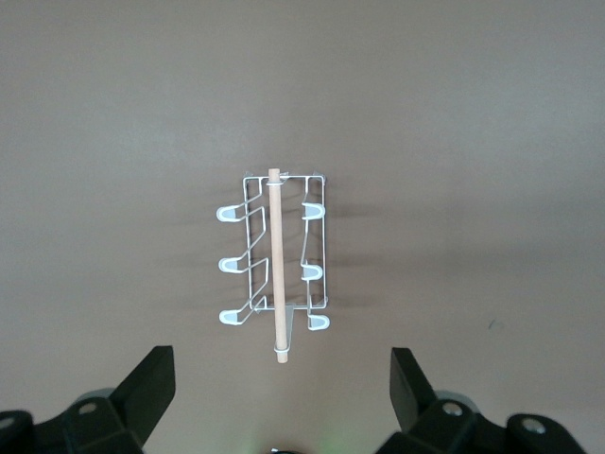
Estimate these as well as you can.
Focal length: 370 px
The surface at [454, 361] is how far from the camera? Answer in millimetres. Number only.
665
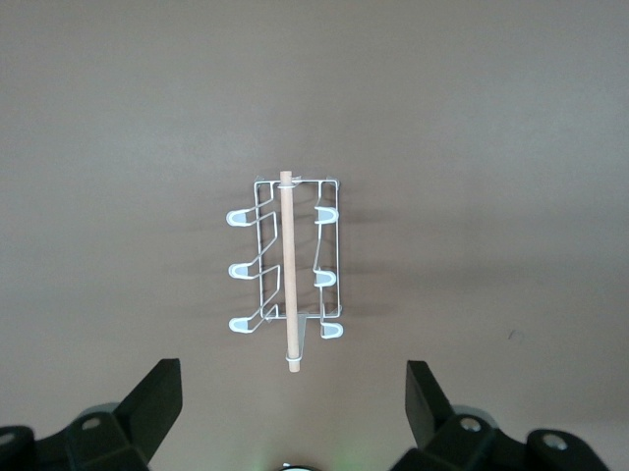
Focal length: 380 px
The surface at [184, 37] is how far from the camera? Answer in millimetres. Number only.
582
